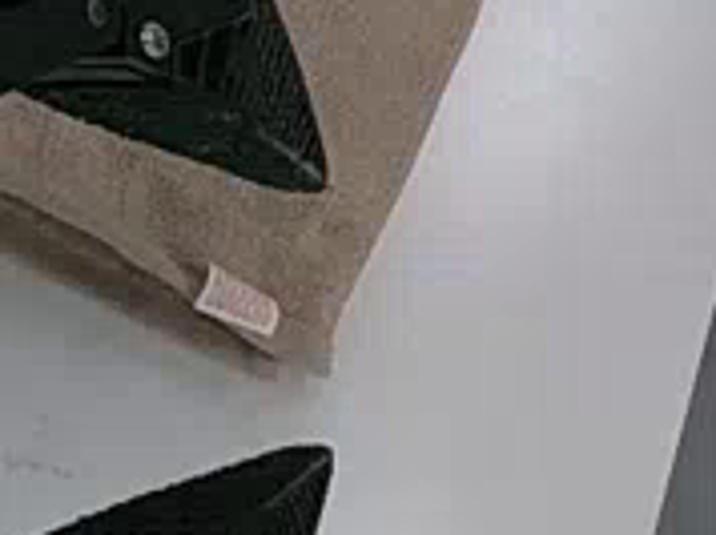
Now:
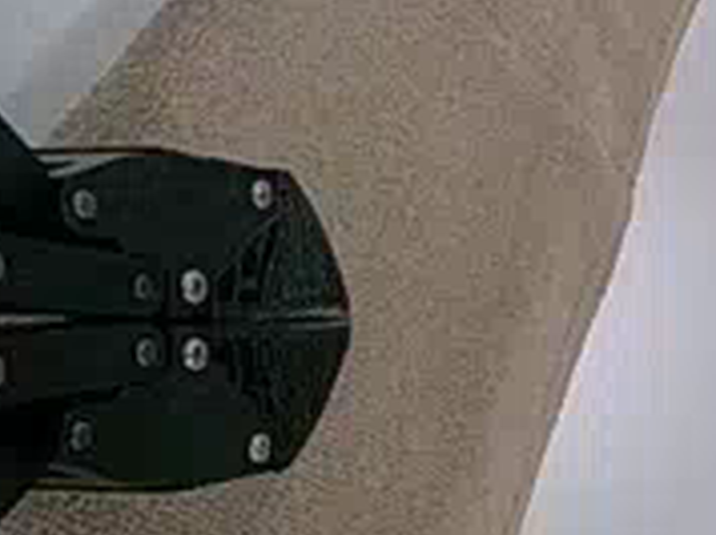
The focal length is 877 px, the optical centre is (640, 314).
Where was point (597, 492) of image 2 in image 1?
out of view
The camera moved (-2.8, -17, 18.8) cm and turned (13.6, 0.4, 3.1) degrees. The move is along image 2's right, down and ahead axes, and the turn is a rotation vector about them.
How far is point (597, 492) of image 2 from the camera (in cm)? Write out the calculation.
Same point in image 1: out of view, so can't triangulate
Estimated depth: about 32.2 cm
